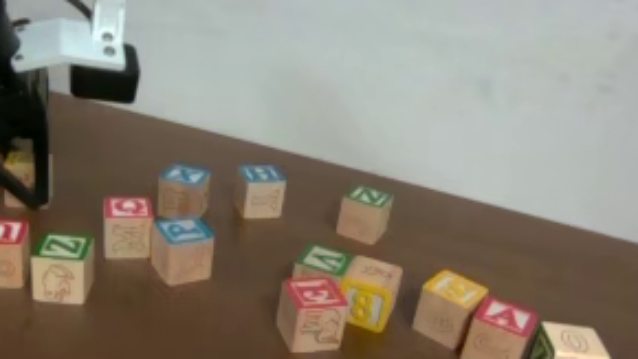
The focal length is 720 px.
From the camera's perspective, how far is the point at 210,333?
0.40 m

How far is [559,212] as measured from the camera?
2.013 feet

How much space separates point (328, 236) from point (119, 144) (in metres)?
0.22

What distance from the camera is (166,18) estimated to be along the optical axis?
0.66m

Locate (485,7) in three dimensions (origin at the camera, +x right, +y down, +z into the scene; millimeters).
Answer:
(126, -131, 576)

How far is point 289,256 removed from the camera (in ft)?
1.61

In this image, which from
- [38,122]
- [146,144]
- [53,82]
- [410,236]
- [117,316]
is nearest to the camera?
[117,316]

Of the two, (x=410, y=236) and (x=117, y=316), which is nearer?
(x=117, y=316)

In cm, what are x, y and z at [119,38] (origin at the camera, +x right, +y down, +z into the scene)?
(-12.7, -8.9, 45.0)

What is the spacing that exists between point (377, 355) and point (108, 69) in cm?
23.9

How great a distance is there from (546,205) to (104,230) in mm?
367

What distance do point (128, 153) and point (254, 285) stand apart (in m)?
0.22

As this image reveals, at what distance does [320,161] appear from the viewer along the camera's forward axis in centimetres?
65.2

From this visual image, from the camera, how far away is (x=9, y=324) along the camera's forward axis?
377 millimetres

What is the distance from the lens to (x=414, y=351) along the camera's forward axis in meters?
0.42

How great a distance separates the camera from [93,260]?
0.45 m

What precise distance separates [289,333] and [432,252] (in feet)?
0.55

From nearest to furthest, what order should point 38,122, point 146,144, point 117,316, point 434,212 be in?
point 117,316 → point 38,122 → point 434,212 → point 146,144

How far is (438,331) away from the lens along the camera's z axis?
42.6cm

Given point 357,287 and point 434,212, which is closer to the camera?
point 357,287

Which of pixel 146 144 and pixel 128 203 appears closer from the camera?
pixel 128 203

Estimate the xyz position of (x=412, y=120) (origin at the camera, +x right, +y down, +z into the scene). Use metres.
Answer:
(0.077, -0.049, 0.623)

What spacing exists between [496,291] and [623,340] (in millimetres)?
82
